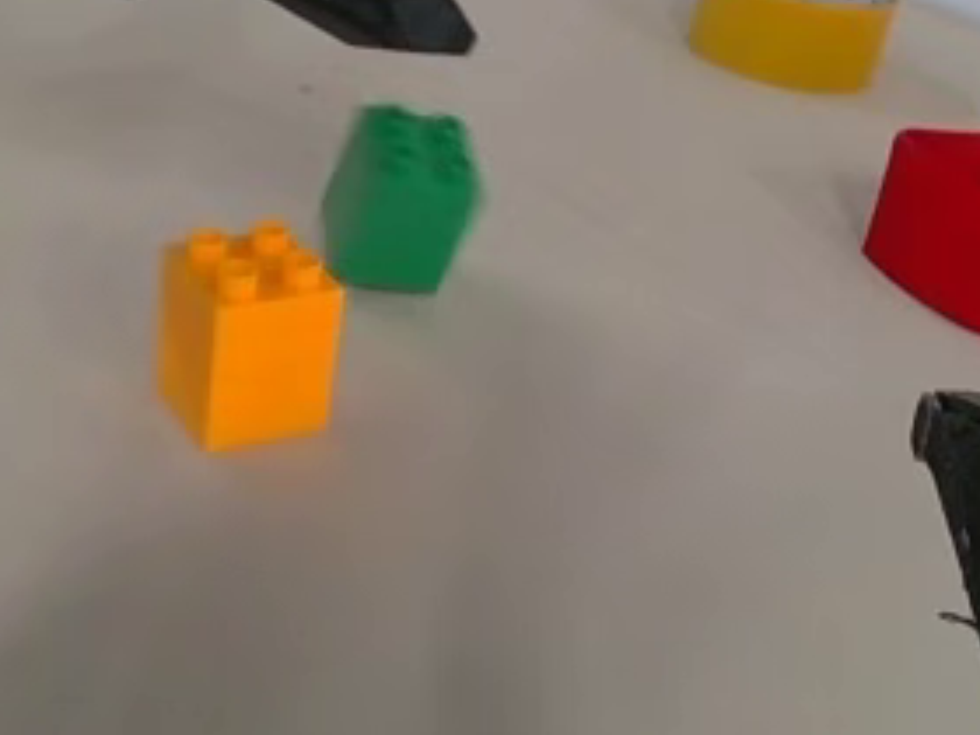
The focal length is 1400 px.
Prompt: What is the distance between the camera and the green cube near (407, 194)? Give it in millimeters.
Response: 336 mm

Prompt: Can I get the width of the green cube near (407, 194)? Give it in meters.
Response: 0.039 m

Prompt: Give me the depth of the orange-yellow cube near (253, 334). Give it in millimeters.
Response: 300 mm

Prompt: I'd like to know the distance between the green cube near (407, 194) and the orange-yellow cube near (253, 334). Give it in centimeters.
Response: 5.9 cm

